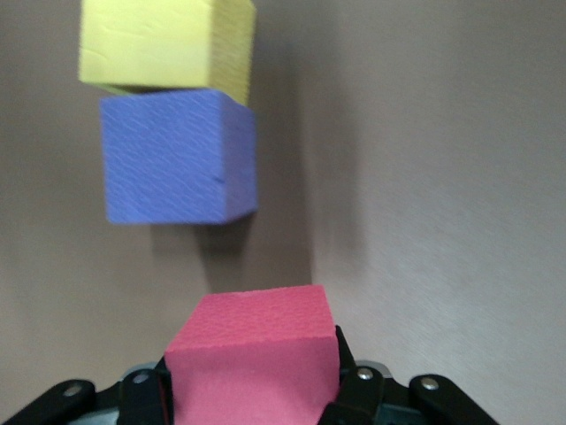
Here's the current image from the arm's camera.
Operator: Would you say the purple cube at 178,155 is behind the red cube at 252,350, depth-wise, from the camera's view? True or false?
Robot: true
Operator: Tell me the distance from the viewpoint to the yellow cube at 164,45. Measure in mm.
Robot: 146 mm
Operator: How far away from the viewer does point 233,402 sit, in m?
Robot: 0.112 m
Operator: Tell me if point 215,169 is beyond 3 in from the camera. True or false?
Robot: true
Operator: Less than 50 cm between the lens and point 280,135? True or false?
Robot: true
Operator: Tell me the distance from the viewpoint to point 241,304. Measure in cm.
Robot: 15.0 cm
